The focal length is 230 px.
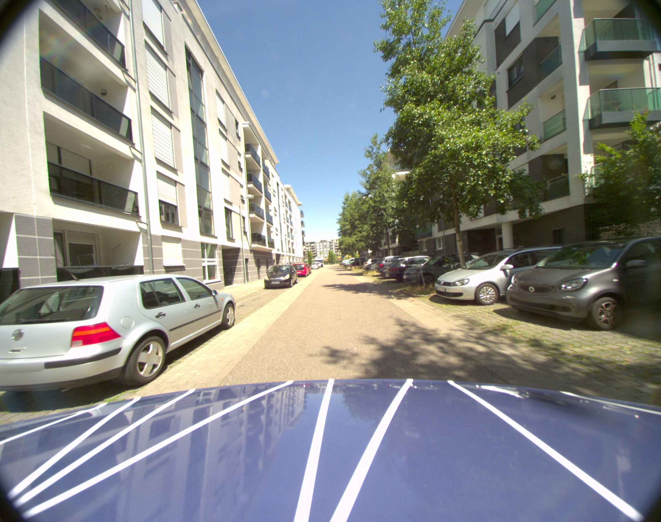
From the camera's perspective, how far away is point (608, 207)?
9607 mm

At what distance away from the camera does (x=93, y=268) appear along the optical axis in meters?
8.77

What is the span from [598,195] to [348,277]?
15565 mm

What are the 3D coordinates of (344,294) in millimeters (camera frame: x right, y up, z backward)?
(618, -1489, -11114)

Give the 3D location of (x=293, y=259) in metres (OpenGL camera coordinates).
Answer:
(-7.35, 0.88, -45.01)

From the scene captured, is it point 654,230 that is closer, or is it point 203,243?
point 654,230

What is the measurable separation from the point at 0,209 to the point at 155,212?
4.82 m

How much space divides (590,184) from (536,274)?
8163mm

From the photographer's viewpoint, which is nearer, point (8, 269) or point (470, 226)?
point (8, 269)

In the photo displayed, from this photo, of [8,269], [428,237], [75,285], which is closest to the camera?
[8,269]

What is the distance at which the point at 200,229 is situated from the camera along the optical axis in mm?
15324

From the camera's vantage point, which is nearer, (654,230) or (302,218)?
(654,230)

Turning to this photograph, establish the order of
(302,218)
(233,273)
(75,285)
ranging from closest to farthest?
(75,285)
(233,273)
(302,218)

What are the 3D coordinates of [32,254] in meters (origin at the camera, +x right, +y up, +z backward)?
(-7.37, 0.23, -5.72)

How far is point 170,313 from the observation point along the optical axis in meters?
3.71

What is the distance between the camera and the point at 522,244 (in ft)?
49.3

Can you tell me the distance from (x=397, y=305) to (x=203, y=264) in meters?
11.4

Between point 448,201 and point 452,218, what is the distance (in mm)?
932

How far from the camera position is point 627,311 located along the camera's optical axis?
389cm

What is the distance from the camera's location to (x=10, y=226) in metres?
5.34

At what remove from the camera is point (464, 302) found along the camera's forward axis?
21.3 feet

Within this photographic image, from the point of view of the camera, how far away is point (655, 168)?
7663 millimetres

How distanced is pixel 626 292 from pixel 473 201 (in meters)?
5.26
